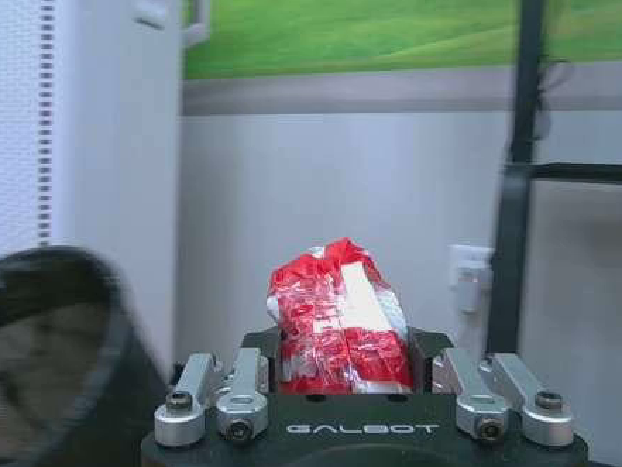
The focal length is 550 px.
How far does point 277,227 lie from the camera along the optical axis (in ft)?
4.128

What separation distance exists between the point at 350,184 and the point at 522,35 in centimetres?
44.8

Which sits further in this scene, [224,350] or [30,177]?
[224,350]

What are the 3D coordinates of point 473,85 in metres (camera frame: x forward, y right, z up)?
(1.039, 0.309, 0.282)

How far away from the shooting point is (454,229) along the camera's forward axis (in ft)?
3.532

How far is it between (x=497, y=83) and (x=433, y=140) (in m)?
0.156

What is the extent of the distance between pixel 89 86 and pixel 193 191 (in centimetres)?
52.3

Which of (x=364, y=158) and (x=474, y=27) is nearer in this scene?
(x=474, y=27)

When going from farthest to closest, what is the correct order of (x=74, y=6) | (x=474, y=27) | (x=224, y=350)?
(x=224, y=350), (x=474, y=27), (x=74, y=6)

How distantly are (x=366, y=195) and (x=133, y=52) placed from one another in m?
0.526

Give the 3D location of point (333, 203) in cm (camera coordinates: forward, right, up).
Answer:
(119.0, 4.9, 6.4)

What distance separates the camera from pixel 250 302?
4.285ft

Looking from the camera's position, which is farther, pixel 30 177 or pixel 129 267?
pixel 129 267

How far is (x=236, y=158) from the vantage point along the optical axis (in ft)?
4.243

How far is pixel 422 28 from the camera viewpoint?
3.523ft

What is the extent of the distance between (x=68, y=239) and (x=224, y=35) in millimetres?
667

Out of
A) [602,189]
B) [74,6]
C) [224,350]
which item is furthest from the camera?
[224,350]

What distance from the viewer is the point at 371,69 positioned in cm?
112.8

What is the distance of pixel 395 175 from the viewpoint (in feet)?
3.685

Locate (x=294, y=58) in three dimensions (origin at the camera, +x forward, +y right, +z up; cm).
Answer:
(120.6, -3.7, 38.6)

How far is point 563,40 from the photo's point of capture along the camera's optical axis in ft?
3.163

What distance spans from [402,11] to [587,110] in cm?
40.1

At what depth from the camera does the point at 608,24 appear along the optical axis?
3.051 ft
